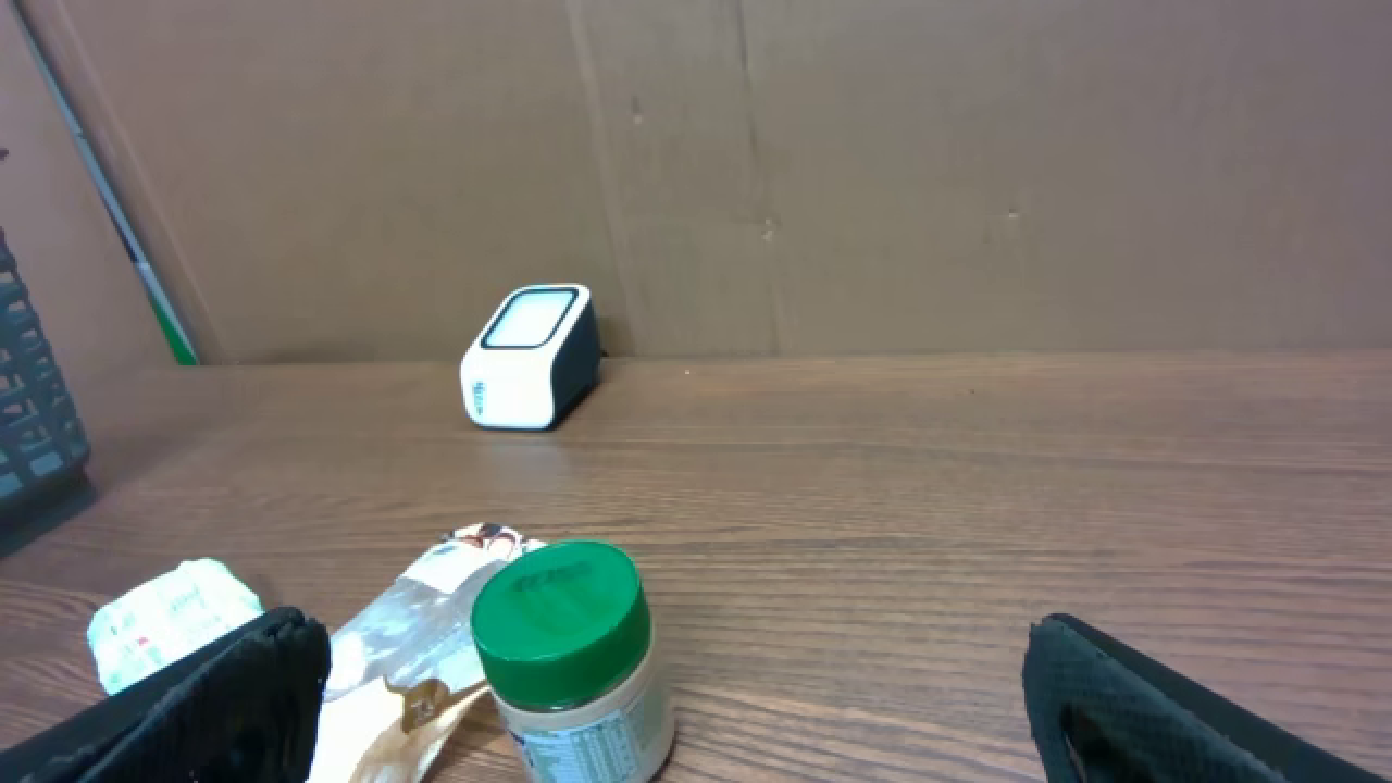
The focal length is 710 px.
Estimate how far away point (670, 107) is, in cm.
58.7
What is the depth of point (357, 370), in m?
0.798
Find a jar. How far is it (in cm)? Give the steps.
Location: (562, 620)
Endpoints: (495, 691), (654, 647)
Size in pixels = √((654 - 495)² + (691 - 647)²) = 165 px
True size ≈ 5.9 cm
Distance = focal length · true size / size in pixels = 710 · 5.9 / 165 = 25.4 cm
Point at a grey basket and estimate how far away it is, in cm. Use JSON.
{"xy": [46, 449], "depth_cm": 54.9}
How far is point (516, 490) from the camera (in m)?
0.506
